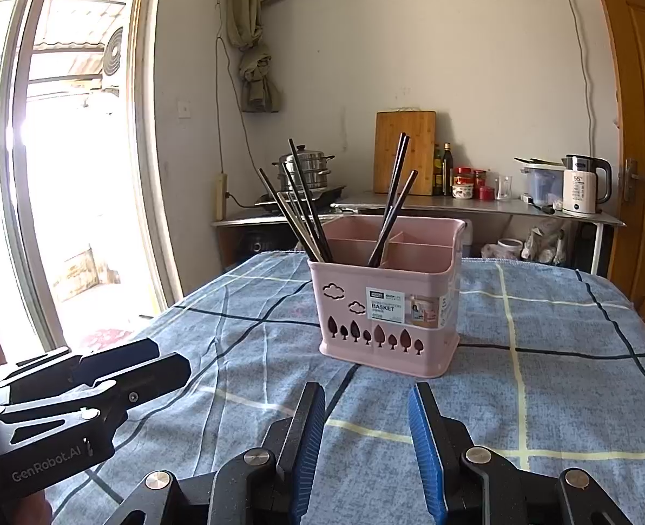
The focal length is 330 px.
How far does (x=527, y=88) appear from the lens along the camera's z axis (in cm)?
125.1

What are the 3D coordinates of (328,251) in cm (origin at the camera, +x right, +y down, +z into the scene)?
(0.7, -1.2, 36.4)

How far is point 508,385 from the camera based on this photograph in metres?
0.259

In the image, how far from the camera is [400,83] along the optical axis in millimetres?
1519

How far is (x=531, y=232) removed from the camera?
1277 millimetres

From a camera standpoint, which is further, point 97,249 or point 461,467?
point 97,249

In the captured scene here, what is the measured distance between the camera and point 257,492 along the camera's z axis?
64 millimetres

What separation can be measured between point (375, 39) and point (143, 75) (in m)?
1.161

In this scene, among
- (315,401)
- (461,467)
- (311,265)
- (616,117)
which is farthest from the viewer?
(616,117)

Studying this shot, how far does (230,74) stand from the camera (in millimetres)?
1579

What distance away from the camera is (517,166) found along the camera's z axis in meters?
1.387

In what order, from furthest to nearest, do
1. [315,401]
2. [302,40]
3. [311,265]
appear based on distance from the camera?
1. [302,40]
2. [311,265]
3. [315,401]

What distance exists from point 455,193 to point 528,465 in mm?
1436

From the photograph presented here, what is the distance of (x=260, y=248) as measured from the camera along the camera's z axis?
5.536ft

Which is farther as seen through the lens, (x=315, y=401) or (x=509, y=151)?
(x=509, y=151)

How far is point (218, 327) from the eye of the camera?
45.3 centimetres

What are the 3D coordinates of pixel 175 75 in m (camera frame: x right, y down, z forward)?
(-0.706, -0.888, 1.273)

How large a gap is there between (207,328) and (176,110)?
1298 mm

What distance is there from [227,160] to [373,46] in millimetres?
976

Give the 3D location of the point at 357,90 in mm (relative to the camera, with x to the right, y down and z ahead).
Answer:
(161, -934, 1620)

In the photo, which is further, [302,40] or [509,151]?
[302,40]

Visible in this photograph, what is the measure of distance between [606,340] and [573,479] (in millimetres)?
376

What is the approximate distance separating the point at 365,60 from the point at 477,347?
1698 mm
